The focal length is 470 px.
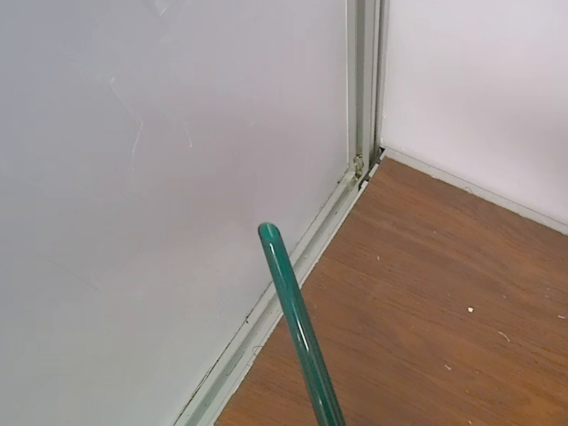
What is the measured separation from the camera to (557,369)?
400 millimetres

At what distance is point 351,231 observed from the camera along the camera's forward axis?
53.3cm

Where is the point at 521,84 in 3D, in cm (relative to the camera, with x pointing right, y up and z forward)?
(23.1, 11.6, 44.8)

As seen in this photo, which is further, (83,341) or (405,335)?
(405,335)

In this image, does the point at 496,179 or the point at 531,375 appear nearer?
the point at 531,375

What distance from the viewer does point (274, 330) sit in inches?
18.32

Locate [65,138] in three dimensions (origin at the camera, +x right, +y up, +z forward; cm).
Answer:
(-10.0, 2.9, 27.1)

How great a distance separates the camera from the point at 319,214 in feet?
1.804

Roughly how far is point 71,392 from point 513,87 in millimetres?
440

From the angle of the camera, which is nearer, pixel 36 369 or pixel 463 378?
pixel 36 369

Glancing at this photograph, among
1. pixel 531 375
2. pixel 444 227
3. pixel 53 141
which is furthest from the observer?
pixel 444 227

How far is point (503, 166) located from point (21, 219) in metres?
0.446

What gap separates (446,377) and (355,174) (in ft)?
0.855

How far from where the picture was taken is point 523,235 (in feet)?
1.654

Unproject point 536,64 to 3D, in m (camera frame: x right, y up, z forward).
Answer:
(0.234, 0.129, 0.428)

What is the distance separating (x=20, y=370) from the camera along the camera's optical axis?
0.936 ft

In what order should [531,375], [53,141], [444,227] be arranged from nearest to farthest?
[53,141] → [531,375] → [444,227]

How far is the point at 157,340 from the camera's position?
14.76 inches

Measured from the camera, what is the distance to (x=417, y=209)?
1.788 ft

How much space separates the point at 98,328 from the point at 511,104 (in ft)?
1.346

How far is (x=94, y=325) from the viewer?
0.321m

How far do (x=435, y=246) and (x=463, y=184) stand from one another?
0.320 feet

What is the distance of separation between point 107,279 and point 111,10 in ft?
0.452
